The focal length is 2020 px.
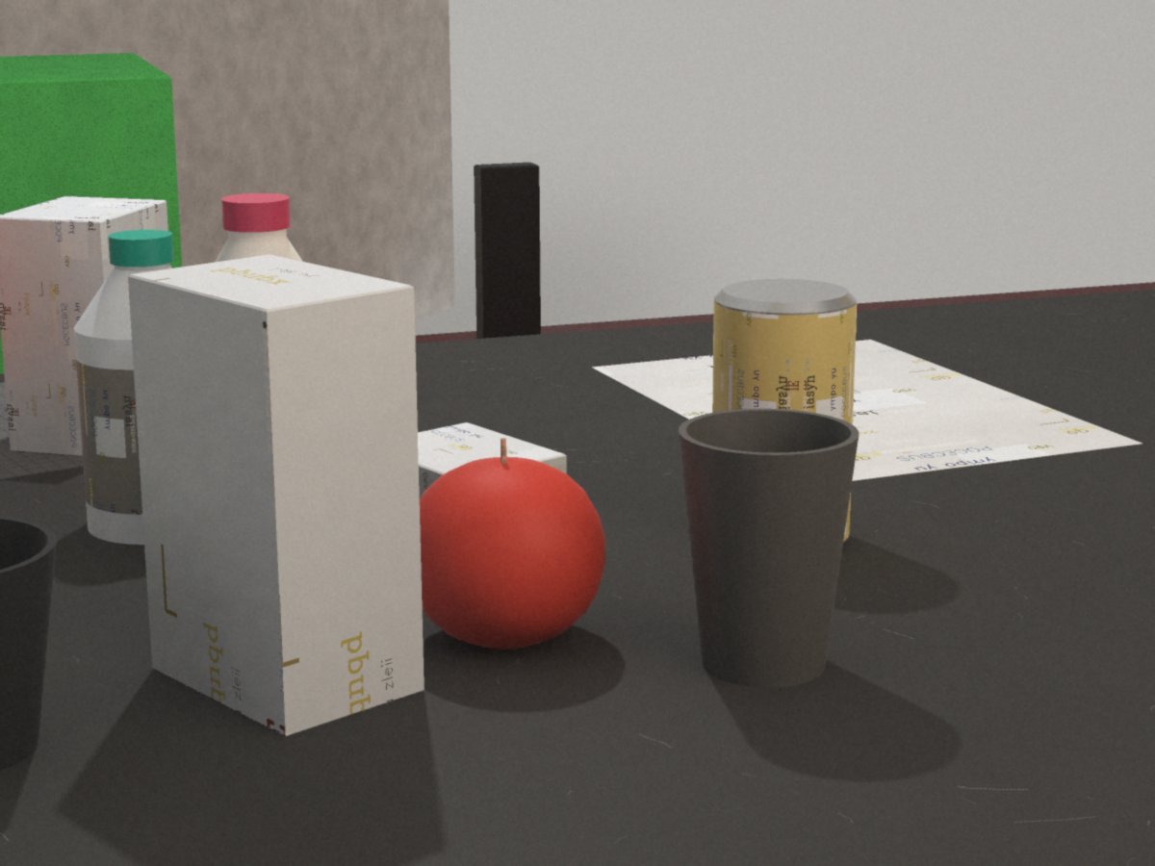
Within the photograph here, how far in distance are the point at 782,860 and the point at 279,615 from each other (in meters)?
0.206

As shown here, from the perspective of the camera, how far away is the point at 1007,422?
118.1cm

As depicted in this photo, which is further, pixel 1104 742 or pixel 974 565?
pixel 974 565

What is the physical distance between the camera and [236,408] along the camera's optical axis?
28.75 inches

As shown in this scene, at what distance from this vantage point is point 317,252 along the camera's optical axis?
5595 mm

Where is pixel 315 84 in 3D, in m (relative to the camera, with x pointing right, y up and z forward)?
(-0.713, 0.948, 5.494)

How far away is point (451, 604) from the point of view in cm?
80.3

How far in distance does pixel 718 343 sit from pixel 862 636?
164 millimetres

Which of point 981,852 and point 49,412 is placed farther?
point 49,412

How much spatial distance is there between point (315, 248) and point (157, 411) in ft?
15.980

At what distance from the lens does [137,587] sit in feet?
2.980

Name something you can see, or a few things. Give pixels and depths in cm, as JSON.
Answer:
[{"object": "box", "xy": [280, 486], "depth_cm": 72.3}]

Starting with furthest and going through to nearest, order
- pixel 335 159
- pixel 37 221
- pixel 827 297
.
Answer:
pixel 335 159, pixel 37 221, pixel 827 297

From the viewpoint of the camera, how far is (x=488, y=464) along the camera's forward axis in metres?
0.822

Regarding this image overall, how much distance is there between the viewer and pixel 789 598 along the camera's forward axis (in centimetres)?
77.8

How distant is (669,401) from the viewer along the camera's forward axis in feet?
4.047

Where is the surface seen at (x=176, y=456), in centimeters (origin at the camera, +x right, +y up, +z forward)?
(-15.2, -0.9, 76.8)

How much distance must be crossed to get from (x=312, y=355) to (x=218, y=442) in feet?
0.175
